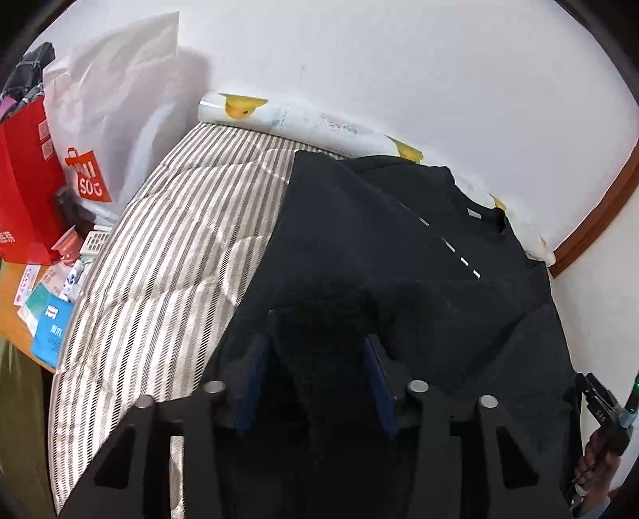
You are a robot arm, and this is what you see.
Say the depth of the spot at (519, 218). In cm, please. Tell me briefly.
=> From the lens, the spot at (519, 218) is about 37.9 centimetres away.
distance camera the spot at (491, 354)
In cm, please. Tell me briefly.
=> The spot at (491, 354) is at a depth of 14.3 centimetres.
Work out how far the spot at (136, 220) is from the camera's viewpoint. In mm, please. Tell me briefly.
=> The distance from the camera to the spot at (136, 220) is 155 millimetres.
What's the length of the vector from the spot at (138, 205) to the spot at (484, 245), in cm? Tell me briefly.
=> From the spot at (138, 205) to the spot at (484, 245) it is 38.6 centimetres.
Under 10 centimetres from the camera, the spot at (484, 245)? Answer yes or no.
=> no
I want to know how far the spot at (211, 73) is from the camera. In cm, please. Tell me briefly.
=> The spot at (211, 73) is at a depth of 23.9 centimetres.
